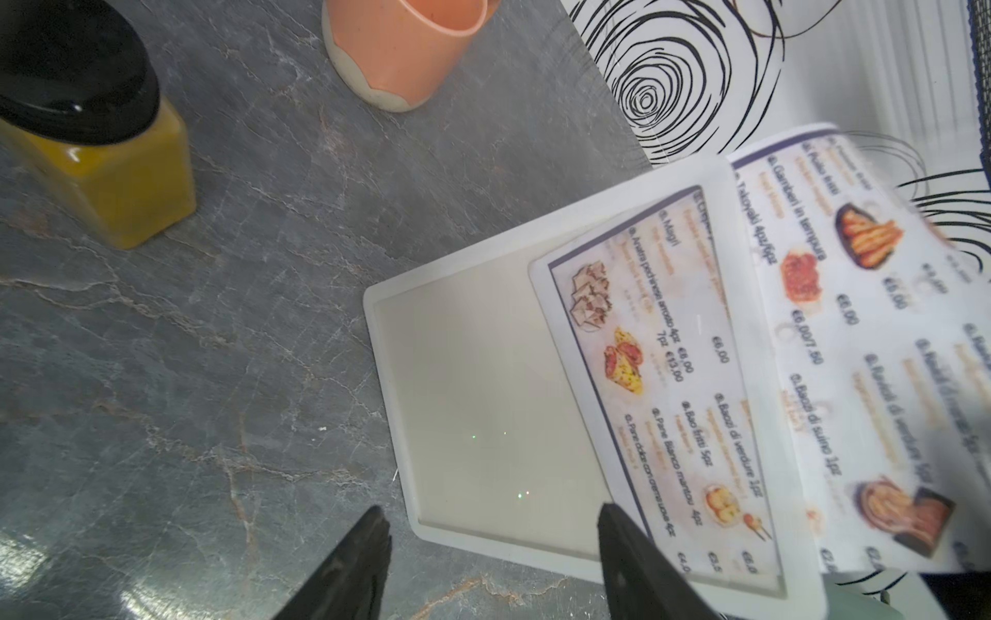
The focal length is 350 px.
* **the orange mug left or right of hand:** Left.
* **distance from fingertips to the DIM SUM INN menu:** 0.138m.
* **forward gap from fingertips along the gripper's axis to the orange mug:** 0.197m.
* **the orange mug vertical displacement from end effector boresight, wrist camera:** 0.131m up.
